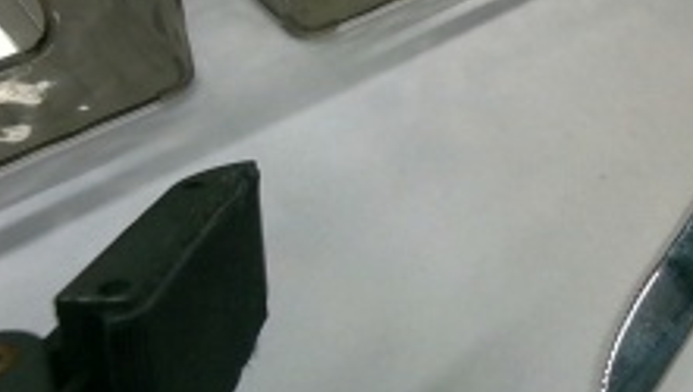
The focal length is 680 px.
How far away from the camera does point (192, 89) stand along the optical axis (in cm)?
20.6

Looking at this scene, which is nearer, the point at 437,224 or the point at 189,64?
the point at 437,224

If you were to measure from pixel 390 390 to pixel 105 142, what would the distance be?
10.3 cm

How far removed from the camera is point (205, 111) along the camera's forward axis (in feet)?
0.66

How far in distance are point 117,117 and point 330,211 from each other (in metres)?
0.07

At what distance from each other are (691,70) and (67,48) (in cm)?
19.0

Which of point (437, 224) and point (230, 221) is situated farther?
point (437, 224)

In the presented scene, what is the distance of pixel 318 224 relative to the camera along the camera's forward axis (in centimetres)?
17.7

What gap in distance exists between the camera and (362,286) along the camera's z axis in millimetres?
165

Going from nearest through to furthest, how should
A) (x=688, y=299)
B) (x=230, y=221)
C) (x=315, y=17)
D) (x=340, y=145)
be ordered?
(x=230, y=221), (x=688, y=299), (x=340, y=145), (x=315, y=17)

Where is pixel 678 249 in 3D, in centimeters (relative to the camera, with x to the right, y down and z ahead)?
(8.7, 1.4, 16.9)

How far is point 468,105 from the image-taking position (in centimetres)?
20.4

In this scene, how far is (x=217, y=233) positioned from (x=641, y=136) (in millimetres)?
156

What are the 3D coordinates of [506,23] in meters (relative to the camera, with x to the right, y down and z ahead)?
(0.056, -0.060, 0.229)

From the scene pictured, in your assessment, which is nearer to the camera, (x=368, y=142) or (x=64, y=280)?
(x=64, y=280)

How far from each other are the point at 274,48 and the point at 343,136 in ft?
0.14

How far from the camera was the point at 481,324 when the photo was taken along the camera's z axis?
0.16m

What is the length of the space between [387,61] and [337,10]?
2.2cm

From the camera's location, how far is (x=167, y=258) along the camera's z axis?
0.07 meters

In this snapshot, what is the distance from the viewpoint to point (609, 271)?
168 millimetres

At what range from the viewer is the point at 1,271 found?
0.17 m

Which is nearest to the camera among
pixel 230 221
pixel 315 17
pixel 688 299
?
pixel 230 221

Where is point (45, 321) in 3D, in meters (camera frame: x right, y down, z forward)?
(-0.065, 0.027, 0.160)
